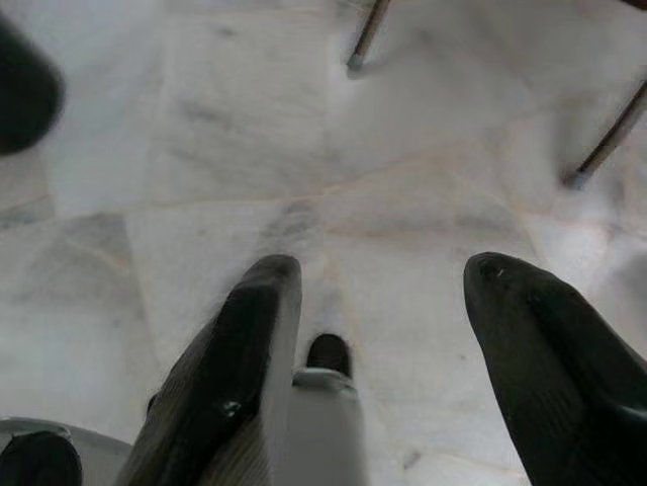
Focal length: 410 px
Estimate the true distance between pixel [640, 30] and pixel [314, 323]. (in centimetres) 90 centimetres.
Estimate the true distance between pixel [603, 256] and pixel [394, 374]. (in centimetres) 41 centimetres.
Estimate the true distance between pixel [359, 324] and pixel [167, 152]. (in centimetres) 48 centimetres.
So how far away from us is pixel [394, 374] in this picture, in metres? 0.64 metres.
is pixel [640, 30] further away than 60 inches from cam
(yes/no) No.
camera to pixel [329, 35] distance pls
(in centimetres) 83 centimetres.
